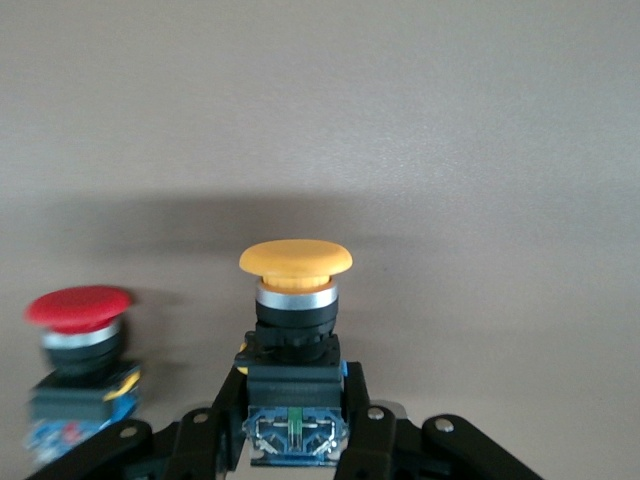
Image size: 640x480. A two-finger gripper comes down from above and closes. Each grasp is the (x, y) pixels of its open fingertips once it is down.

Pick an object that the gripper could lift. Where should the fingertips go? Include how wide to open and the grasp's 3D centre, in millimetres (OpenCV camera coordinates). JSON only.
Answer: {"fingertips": [[36, 362], [159, 366]], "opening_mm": 60, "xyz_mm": [-110, 60, 188]}

